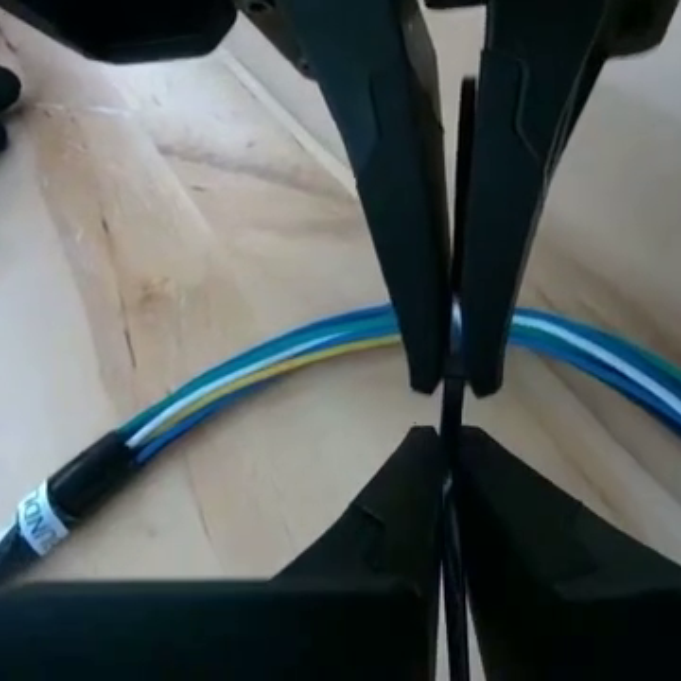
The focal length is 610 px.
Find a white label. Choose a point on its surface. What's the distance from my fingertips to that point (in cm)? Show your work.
Where the fingertips would meet: at (448, 453), depth: about 11.0 cm
White label: at (42, 530), depth: about 16.8 cm
Ahead = object depth - fingertip depth = 16.8 - 11.0 = 5.8 cm
Right of the fingertips: about -10.7 cm
Down from the fingertips: about 3.2 cm
Distance = sqrt(ahead^2 + right^2 + down^2) = sqrt(5.8^2 + (-10.7)^2 + 3.2^2) = 12.6 cm
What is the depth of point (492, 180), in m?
0.097
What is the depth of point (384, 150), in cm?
9.7
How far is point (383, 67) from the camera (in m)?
0.093
